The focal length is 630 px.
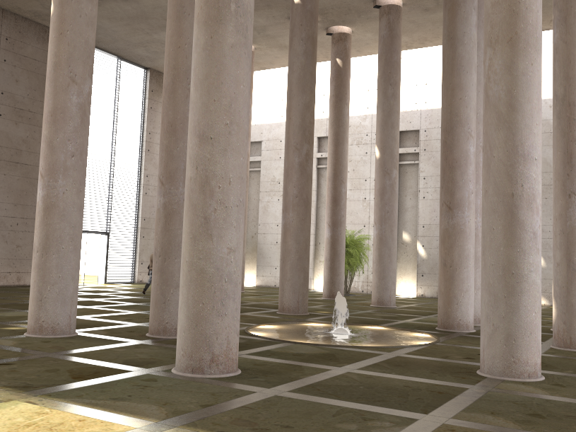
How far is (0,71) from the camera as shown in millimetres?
23665

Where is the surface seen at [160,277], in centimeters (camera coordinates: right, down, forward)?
(-228, 110, 1127)

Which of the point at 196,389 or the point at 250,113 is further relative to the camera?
the point at 250,113

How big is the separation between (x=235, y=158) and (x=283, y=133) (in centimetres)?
2344

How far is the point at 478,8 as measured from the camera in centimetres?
1610

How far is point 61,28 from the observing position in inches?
435

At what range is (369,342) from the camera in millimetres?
11588

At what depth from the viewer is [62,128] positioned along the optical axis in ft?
35.9

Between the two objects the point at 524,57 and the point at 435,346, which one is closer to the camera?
the point at 524,57

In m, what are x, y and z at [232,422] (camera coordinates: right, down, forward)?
(-0.50, 1.86, 5.70)

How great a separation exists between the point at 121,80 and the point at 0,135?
7305 millimetres

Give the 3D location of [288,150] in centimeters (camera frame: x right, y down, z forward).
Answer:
(0, -179, 1705)

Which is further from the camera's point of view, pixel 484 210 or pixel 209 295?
pixel 484 210

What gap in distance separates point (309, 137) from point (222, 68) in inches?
359

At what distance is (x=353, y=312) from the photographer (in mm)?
17942

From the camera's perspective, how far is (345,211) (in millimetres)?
23916

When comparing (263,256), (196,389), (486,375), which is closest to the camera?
(196,389)

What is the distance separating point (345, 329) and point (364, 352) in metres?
2.44

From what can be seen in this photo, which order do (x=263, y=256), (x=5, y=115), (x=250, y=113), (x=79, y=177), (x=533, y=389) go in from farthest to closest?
(x=263, y=256), (x=250, y=113), (x=5, y=115), (x=79, y=177), (x=533, y=389)

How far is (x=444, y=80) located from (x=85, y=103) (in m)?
8.14

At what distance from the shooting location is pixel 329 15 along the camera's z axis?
75.7 feet

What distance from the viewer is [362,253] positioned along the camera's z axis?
28574 mm

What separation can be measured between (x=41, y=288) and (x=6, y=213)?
14.8m
